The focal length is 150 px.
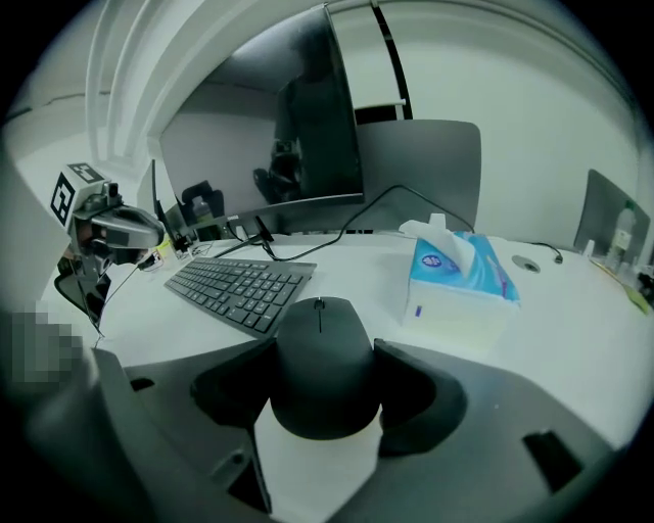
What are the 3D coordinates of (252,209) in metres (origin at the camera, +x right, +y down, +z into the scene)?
(-0.159, -0.119, 0.307)

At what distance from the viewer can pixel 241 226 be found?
51.6cm

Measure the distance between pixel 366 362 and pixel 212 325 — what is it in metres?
0.204

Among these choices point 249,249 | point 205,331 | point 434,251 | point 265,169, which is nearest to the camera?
point 434,251

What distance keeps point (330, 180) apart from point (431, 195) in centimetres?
21.8

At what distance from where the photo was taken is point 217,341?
15.3 centimetres

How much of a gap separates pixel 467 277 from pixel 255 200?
0.354 meters

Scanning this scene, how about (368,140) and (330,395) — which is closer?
(330,395)

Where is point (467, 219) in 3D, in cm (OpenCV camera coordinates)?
(30.9, -9.9, 26.1)

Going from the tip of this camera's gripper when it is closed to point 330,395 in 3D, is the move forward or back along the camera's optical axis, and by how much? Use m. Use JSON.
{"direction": "back", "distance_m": 0.035}

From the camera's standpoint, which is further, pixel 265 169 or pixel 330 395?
pixel 265 169

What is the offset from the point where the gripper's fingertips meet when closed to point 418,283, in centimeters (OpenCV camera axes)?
(8.2, -3.7, 0.7)

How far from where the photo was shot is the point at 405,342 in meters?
0.129

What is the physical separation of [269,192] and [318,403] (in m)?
0.315

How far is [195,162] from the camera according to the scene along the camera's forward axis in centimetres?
28.4

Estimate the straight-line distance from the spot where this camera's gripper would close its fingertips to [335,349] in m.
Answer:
0.019

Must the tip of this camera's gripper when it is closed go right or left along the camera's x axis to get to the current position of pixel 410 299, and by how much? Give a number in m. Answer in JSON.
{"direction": "right", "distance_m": 0.081}

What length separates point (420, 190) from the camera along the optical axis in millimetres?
274

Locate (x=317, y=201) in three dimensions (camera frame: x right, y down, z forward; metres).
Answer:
(-0.015, -0.106, 0.250)

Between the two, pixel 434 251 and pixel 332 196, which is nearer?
pixel 434 251

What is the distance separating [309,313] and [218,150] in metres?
0.385

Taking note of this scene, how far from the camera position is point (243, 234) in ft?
1.739

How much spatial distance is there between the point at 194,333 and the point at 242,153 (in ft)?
1.054

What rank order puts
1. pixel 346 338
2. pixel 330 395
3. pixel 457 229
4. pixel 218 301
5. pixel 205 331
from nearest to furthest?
pixel 330 395 → pixel 346 338 → pixel 205 331 → pixel 218 301 → pixel 457 229

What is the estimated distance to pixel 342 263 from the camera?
10.94 inches

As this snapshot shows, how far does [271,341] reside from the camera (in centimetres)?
9.9

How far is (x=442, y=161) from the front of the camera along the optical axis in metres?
0.227
